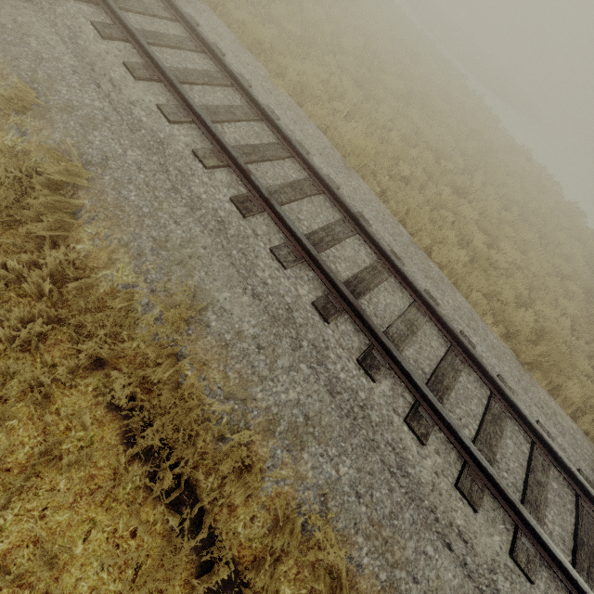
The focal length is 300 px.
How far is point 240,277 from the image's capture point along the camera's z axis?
4.04m

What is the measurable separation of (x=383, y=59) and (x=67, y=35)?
14.0 m

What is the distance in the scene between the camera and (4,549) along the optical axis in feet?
7.80

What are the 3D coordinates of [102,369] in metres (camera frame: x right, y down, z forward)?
(-2.15, 0.80, 3.28)

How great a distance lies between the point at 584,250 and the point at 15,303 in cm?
2044

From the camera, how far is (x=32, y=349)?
2.88m

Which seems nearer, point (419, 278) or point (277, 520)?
point (277, 520)

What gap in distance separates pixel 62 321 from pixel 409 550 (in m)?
4.61

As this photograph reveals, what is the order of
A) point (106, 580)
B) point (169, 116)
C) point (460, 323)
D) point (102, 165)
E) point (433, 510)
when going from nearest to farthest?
point (106, 580)
point (433, 510)
point (102, 165)
point (169, 116)
point (460, 323)

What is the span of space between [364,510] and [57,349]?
3765 mm

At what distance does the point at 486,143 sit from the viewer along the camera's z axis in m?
16.1

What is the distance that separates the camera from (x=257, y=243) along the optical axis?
4.27 meters

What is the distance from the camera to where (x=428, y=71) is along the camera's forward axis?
1820 cm

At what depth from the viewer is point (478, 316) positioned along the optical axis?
6.58 metres

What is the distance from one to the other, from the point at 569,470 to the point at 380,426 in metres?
3.56

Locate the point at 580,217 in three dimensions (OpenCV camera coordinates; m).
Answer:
(15.72, -4.40, 16.47)

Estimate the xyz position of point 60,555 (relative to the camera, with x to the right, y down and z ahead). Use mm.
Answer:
(-1987, 2174, 2498)

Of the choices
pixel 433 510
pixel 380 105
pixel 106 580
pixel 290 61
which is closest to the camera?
pixel 106 580

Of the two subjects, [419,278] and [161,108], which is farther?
[419,278]

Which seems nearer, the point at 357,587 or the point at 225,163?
the point at 357,587

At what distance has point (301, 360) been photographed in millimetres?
3844

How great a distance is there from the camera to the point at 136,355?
3.43 m
